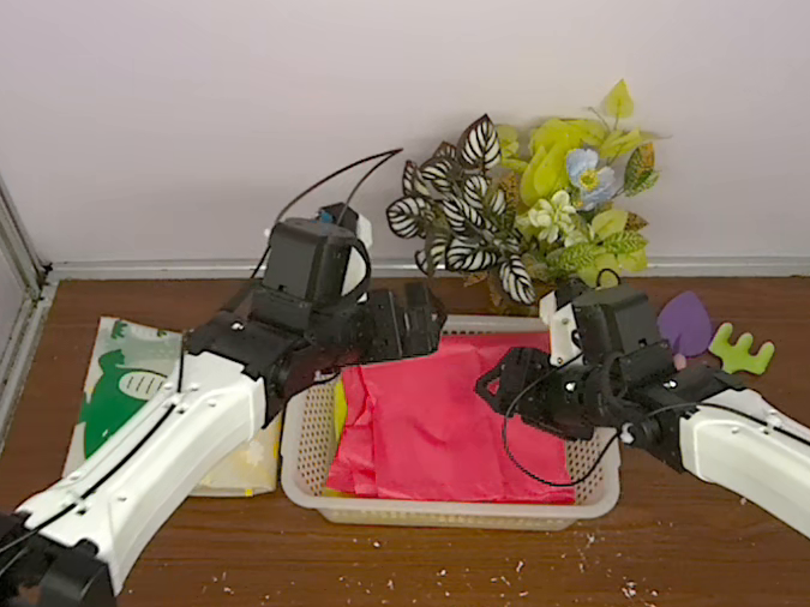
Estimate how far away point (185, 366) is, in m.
0.603
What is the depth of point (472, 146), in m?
0.988
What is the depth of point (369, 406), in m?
0.984
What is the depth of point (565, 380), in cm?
79.5
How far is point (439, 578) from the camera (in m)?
0.943
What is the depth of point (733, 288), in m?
1.225
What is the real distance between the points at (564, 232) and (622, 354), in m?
0.269
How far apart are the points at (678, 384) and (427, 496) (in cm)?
31.5
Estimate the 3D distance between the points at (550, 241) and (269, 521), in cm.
44.4
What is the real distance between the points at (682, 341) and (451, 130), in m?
0.425
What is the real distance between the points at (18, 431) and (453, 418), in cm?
54.2
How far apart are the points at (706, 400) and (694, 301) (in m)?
0.565
